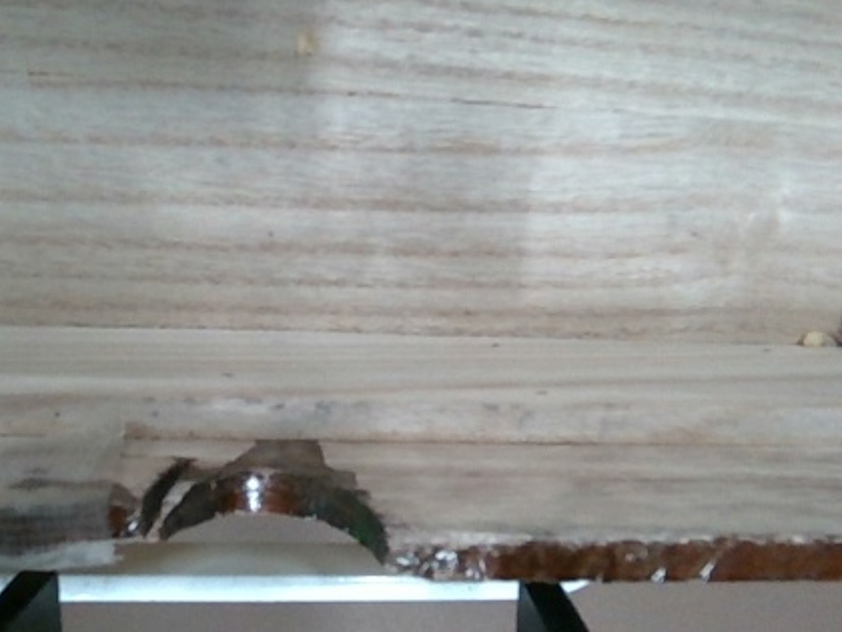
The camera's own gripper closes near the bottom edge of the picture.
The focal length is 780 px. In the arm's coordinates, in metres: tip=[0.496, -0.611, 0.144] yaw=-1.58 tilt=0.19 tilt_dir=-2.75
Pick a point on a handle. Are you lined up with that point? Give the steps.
Handle: at (193, 580)
Going straight down, the gripper lands at: (285, 529)
Error right in the image ≈ -0.019 m
Error up in the image ≈ 0.011 m (measured in the arm's xy plane; from this camera angle, the point appears below the landing spot)
Image right, in the arm's axes = (cos(yaw), sin(yaw)) = (cos(-1.58), sin(-1.58)) = (-0.009, -1.000)
Image up, in the arm's axes = (-sin(yaw), cos(yaw)) = (1.000, -0.009)
Move = error right × image right + error up × image up = -0.019 × (-0.009, -1.000) + 0.011 × (1.000, -0.009) = (0.011, 0.019) m
New position = tip + move = (0.496, -0.611) + (0.011, 0.019) = (0.507, -0.592) m
Distance to move = √(0.011² + 0.019²) = 0.022 m
Lined up (within 0.02 m)? 0.022 ≥ 0.02, so no
